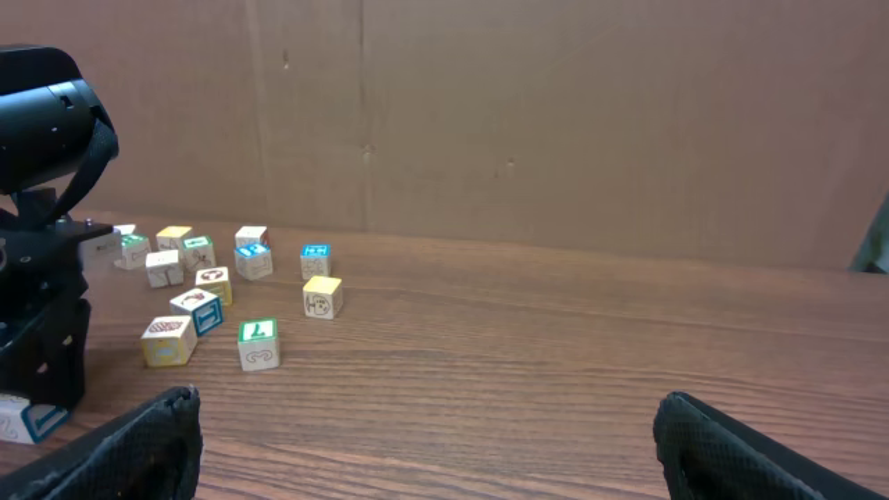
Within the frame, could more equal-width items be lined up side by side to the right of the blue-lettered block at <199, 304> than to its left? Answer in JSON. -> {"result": "yes"}
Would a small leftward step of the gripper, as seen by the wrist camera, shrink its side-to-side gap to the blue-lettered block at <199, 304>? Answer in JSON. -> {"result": "yes"}
